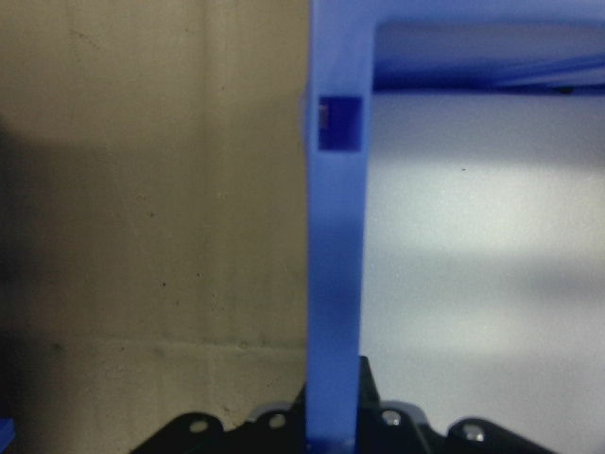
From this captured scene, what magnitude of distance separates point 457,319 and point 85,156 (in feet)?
0.71

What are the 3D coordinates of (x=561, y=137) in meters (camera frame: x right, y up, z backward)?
(0.127, 0.044, -0.218)

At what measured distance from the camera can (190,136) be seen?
0.22 metres

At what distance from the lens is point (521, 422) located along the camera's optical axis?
0.26 metres

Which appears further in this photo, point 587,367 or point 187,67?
point 587,367

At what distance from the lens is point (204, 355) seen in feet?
0.83

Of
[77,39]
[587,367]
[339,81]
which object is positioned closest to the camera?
[339,81]

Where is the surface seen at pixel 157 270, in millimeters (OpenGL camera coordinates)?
(-82, -24, -241)

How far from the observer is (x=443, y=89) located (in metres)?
0.21

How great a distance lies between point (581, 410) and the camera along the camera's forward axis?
25.5 cm

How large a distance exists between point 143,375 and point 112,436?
49 millimetres

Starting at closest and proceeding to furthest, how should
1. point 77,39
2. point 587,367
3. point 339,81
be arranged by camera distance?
point 339,81
point 77,39
point 587,367

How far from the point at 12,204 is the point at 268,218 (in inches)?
5.39

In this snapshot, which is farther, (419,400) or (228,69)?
(419,400)

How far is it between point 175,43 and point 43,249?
13.1 cm

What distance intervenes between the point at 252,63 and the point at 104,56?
0.07 m

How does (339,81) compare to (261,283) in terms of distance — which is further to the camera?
(261,283)

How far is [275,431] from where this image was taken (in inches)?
4.33

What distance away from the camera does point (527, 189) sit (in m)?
0.22

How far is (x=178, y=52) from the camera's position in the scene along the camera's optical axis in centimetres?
21.3

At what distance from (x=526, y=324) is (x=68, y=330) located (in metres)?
0.26

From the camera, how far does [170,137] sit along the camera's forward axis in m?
0.22

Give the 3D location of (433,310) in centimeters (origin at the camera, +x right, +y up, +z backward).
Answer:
(7.0, -4.7, -24.1)
